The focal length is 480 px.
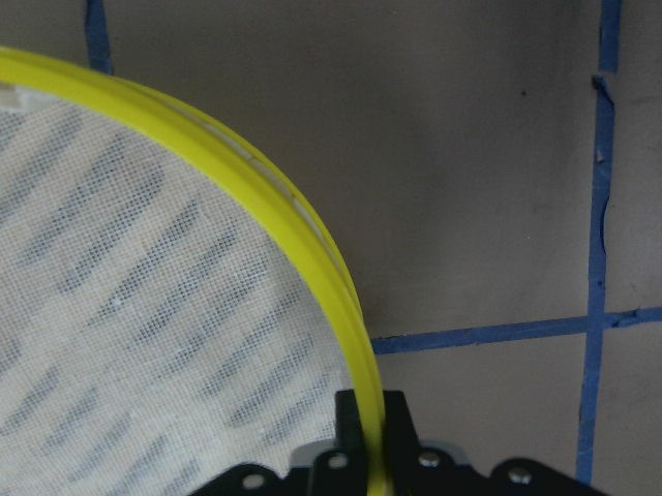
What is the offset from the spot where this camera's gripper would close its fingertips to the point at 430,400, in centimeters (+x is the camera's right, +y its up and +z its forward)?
(4.3, -2.8, 11.1)

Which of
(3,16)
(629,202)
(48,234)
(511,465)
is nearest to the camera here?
(511,465)

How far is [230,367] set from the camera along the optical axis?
16.2 cm

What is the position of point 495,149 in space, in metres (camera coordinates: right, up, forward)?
(0.081, 0.049, 0.240)

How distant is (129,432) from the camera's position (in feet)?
0.544

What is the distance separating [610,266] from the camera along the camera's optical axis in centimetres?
26.1

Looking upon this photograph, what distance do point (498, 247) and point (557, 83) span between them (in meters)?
0.085

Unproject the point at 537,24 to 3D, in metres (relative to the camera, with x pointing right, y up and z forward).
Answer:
(0.097, 0.106, 0.227)

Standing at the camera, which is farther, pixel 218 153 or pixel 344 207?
pixel 344 207

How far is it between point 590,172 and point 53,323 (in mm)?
248

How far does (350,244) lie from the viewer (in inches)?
9.63

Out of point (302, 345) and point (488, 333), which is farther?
point (488, 333)

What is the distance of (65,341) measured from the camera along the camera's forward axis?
15.5cm

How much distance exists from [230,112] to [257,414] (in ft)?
0.448

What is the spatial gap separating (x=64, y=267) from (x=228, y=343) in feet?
0.184

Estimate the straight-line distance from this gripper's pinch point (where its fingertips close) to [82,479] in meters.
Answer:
0.102

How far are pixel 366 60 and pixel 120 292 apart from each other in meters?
0.149

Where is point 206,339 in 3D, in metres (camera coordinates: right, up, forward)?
(-0.042, -0.030, 0.160)

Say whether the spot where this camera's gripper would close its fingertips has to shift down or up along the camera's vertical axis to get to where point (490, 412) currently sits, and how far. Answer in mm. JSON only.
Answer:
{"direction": "down", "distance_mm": 37}

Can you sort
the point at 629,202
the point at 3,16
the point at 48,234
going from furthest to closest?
the point at 629,202 > the point at 3,16 > the point at 48,234

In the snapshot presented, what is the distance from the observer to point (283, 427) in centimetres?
16.6

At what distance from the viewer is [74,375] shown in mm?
159

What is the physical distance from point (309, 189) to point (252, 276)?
92mm

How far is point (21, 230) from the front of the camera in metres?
0.145

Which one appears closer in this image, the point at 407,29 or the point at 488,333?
the point at 407,29

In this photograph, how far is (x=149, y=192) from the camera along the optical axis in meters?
0.146

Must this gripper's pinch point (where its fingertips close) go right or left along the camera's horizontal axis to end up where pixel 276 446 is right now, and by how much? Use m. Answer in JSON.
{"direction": "left", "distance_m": 0.031}
